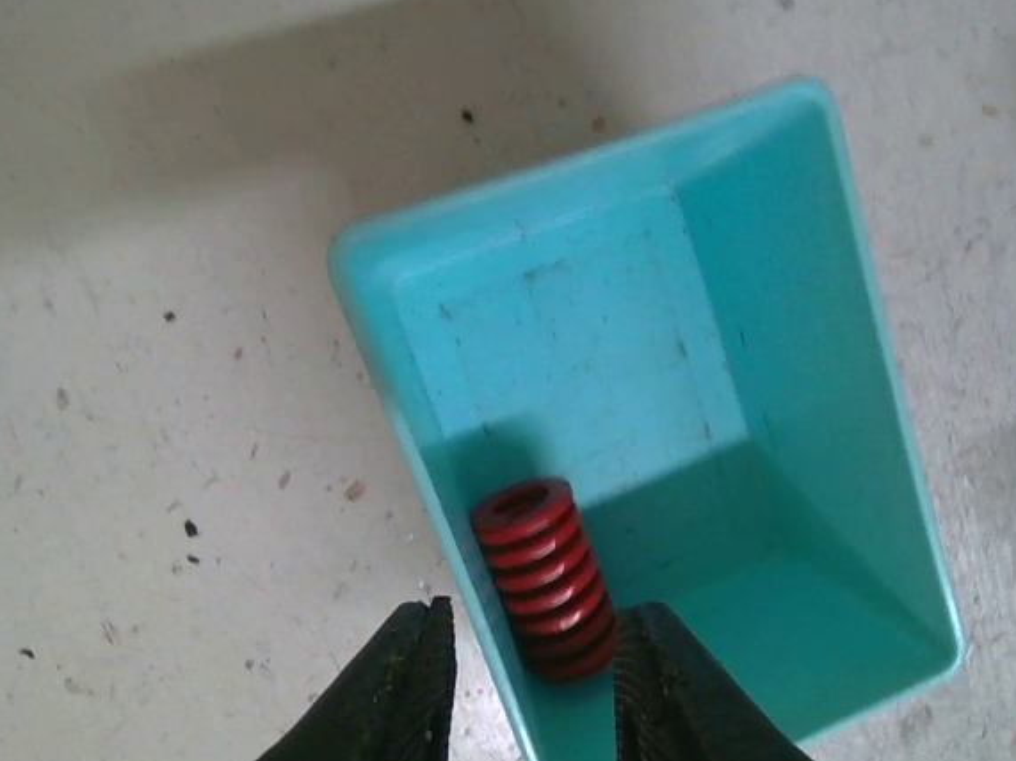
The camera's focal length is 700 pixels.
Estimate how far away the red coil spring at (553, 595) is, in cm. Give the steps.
Actual size ≈ 5.6 cm
Edge pixels: (514, 486), (582, 677)
Apparent size = √((582 − 514)² + (677 − 486)²) = 203 px
Depth = focal length × actual size ÷ apparent size = 700 × 5.6 ÷ 203 = 19.3 cm
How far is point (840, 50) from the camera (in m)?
0.22
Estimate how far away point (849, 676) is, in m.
0.16
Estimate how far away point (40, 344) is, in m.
0.18
